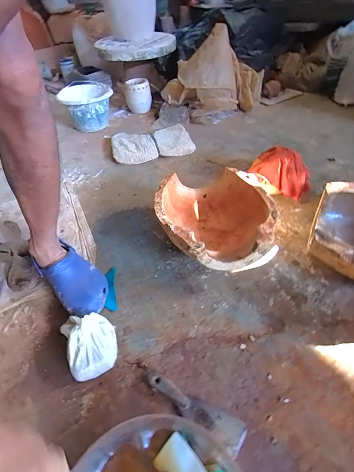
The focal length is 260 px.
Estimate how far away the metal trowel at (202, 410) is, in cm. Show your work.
Edge pixels: (149, 371), (242, 445)
Real span ≈ 21.0 cm
Span in the image = √((242 - 149)² + (445 - 371)²) = 119 px
Distance = focal length × real span / span in the image = 260 × 21.0 / 119 = 45.9 cm
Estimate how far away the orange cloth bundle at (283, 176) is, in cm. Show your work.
Edge pixels: (258, 155), (309, 190)
Real span ≈ 20.3 cm
Span in the image = √((309 - 258)² + (190 - 155)²) = 62 px
Distance = focal length × real span / span in the image = 260 × 20.3 / 62 = 85.1 cm
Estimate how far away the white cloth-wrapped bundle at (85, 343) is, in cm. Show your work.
Edge pixels: (72, 315), (88, 381)
Real span ≈ 13.7 cm
Span in the image = √((88 - 72)² + (381 - 315)²) = 68 px
Distance = focal length × real span / span in the image = 260 × 13.7 / 68 = 52.4 cm
